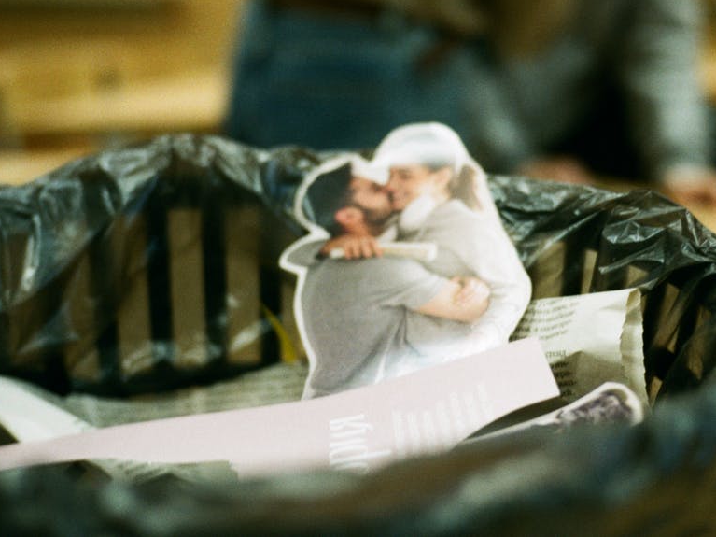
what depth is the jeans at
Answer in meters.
1.57

